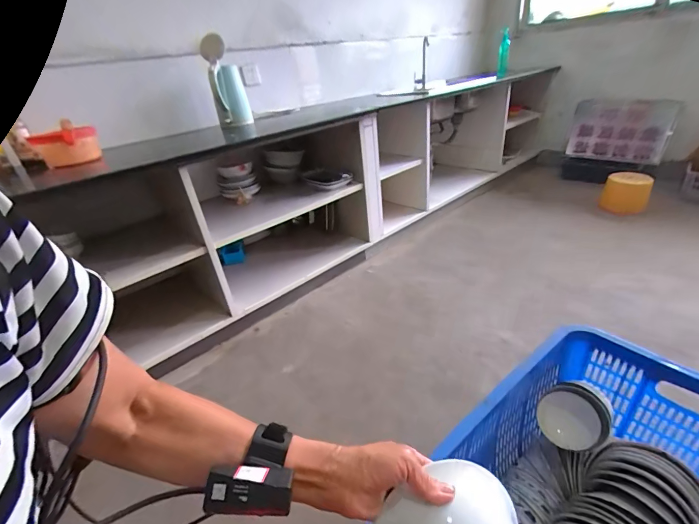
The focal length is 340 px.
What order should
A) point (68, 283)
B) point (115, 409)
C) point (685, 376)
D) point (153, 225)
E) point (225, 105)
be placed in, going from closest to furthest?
point (68, 283), point (115, 409), point (685, 376), point (153, 225), point (225, 105)

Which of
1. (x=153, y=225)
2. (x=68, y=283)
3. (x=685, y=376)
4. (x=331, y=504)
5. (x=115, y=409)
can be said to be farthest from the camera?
(x=153, y=225)

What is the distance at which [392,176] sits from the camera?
6.386ft

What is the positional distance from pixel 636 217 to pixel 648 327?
44.66 inches

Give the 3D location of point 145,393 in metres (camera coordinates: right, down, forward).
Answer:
(-0.185, 0.119, 0.310)

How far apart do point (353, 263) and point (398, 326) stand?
522 mm

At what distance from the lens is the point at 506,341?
4.104 ft

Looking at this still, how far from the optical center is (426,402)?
1.131 m

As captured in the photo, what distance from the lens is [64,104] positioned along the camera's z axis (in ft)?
4.816

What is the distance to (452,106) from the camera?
215.3 centimetres

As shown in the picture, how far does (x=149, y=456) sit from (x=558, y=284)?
1714mm

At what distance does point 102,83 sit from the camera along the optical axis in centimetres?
148.1

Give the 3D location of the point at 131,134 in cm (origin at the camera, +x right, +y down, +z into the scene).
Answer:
(-100.2, -58.6, 156.8)

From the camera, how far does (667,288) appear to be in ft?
4.850

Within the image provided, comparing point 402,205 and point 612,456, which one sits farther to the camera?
point 402,205

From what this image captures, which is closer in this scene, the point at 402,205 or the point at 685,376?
the point at 685,376

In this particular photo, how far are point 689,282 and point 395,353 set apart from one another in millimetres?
1336

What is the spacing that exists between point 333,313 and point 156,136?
1.161 m

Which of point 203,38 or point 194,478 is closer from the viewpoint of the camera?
point 194,478

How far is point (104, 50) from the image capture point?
1.443 m

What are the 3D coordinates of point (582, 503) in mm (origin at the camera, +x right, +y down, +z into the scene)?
(447, 464, 656)

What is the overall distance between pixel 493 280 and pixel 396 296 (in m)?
0.496
